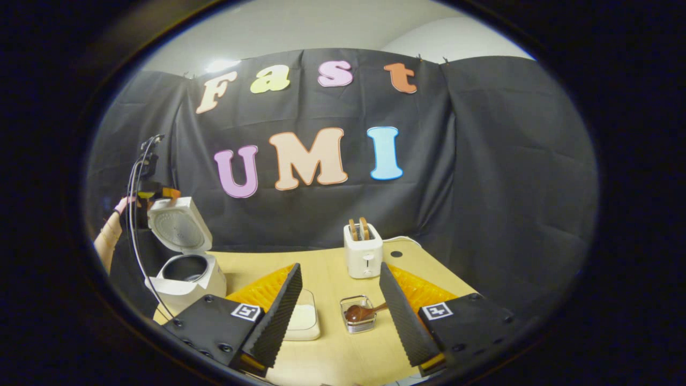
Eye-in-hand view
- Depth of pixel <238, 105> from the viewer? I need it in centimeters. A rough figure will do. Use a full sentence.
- The distance between the lens and pixel <238, 105> is 65 cm.
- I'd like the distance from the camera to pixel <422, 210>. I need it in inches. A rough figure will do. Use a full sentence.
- In camera coordinates, pixel <422, 210> has a depth of 34 in.
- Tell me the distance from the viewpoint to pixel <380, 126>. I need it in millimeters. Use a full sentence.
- The camera is separated from pixel <380, 126> by 827 mm.
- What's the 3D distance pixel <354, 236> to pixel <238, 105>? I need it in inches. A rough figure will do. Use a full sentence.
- Going straight from pixel <354, 236> to pixel <238, 105> covers 36 in.
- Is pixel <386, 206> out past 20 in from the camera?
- Yes.
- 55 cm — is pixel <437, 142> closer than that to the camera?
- No.
